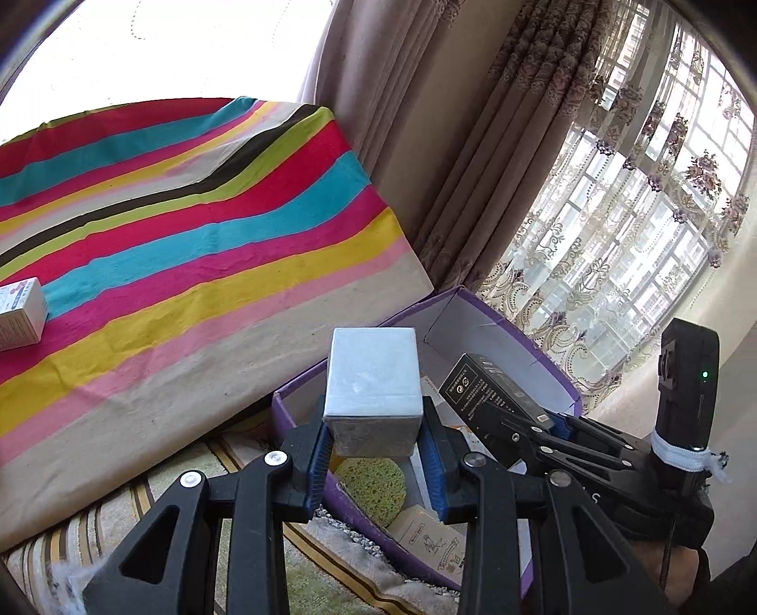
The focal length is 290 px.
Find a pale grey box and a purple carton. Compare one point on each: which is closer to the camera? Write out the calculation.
Pale grey box: pixel (373, 378), depth: about 9.9 cm
Purple carton: pixel (497, 322), depth: about 37.4 cm
Depths: 9.9 < 37.4
Answer: pale grey box
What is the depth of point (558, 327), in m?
0.910
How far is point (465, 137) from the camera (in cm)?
79.6
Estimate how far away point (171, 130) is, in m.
0.382
